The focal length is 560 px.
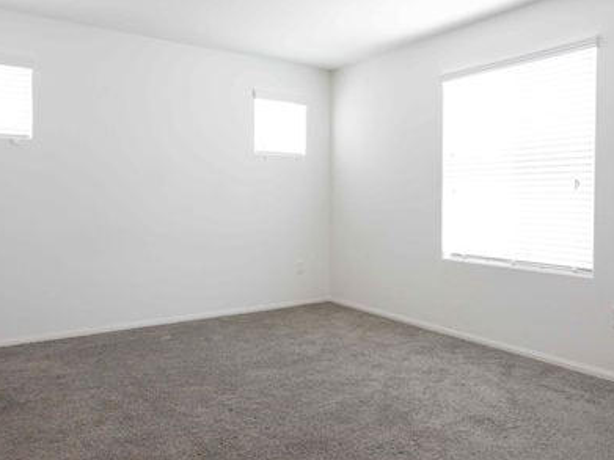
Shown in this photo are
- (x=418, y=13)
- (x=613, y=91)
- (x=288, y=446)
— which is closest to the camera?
(x=288, y=446)

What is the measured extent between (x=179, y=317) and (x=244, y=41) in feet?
8.39

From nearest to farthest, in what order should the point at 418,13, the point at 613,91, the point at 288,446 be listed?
the point at 288,446 < the point at 613,91 < the point at 418,13

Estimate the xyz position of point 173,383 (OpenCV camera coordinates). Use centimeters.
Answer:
(-82, 95, 337)

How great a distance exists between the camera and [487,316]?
4.38m

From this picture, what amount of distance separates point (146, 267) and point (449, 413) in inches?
119

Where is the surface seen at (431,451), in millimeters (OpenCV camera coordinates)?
(558, 1000, 2494)

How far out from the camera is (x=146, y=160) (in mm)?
4923

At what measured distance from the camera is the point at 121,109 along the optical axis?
4.77m

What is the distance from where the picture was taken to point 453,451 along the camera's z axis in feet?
8.20

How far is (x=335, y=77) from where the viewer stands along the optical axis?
609 centimetres

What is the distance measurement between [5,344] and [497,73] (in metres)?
4.27

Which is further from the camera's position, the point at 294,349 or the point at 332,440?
the point at 294,349

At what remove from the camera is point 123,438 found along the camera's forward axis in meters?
2.57

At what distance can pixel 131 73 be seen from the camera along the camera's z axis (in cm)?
483

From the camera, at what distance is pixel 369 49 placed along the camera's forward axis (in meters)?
5.26

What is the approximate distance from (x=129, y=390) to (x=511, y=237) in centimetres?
290

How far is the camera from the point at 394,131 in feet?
17.3

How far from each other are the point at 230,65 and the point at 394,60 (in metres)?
1.55

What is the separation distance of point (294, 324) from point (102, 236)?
5.99ft

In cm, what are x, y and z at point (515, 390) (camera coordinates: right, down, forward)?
(125, 96, 334)

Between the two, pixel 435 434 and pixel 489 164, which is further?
pixel 489 164
